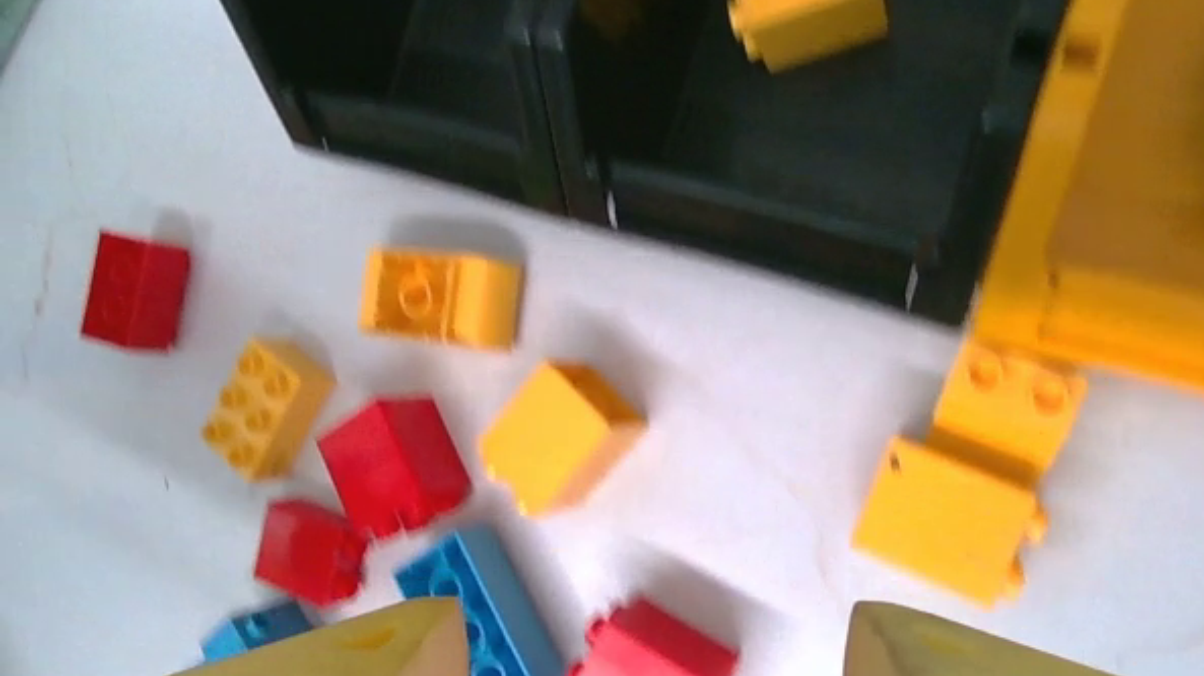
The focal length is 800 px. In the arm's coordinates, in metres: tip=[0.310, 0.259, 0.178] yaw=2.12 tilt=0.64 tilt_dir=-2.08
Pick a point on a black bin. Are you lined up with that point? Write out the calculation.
Black bin: pixel (853, 141)
Where the gripper would land if it went straight down: (836, 503)
Gap right in the picture ≈ 0.008 m
Gap up in the picture ≈ 0.112 m
Picture right, in the arm's axes = (cos(yaw), sin(yaw)) = (cos(2.12), sin(2.12)) = (-0.522, 0.853)
Picture up, in the arm's axes = (-sin(yaw), cos(yaw)) = (-0.853, -0.522)
Move = gap right * picture right + gap up * picture up = 0.008 * (-0.522, 0.853) + 0.112 * (-0.853, -0.522) = (-0.100, -0.052) m
New position = tip + move = (0.310, 0.259) + (-0.100, -0.052) = (0.210, 0.207) m
Distance to move = sqrt((-0.100)^2 + (-0.052)^2) = 0.113 m
Lined up (within 0.02 m)? 0.113 >= 0.02, so no
